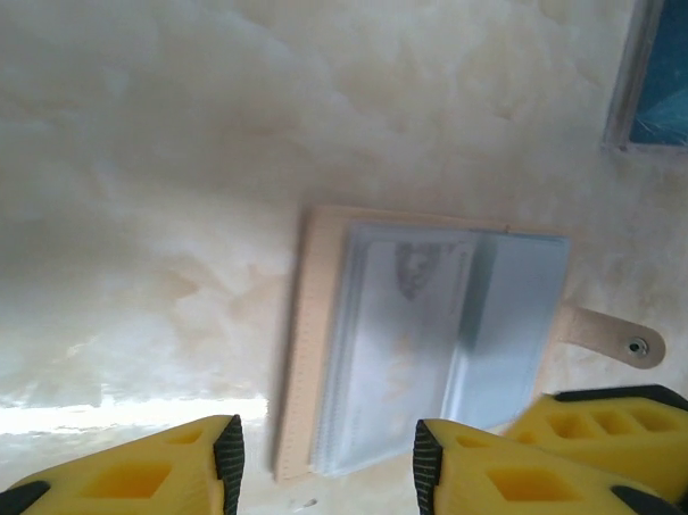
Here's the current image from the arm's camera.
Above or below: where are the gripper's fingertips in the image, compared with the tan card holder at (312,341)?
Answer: The gripper's fingertips appear below the tan card holder at (312,341) in the image.
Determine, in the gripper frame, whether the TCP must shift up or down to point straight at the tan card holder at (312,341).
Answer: Move the gripper down.
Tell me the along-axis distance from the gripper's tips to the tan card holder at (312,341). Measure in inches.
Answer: Still 2.6in.
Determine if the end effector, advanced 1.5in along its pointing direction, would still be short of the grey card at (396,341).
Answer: yes
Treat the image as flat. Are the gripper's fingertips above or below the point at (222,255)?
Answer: The gripper's fingertips appear below the point at (222,255) in the image.
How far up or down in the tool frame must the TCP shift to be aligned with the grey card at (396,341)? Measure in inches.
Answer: The gripper should go 1.3in down.
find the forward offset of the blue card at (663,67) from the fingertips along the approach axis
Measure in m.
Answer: About 0.166m along the axis.
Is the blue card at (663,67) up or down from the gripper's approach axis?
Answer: It's up in the gripper's frame.
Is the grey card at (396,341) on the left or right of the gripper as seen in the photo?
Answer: For the grey card at (396,341), it's right.
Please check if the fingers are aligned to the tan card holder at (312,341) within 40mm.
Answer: yes
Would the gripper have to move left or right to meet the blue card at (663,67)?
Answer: For the blue card at (663,67), it's right.
